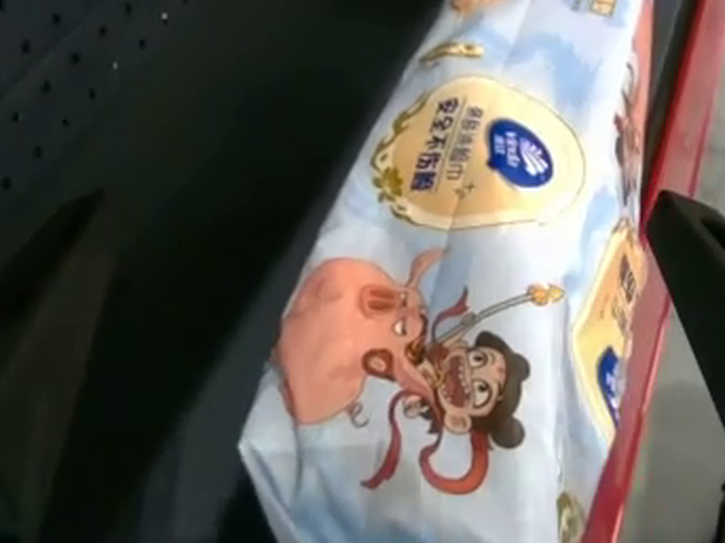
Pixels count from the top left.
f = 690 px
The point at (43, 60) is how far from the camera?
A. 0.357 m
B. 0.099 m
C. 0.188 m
A
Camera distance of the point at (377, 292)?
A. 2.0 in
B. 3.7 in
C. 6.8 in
C
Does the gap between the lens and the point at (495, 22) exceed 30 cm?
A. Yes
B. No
B
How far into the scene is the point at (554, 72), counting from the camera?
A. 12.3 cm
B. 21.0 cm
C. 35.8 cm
B
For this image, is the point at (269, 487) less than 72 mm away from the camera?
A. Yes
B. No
B
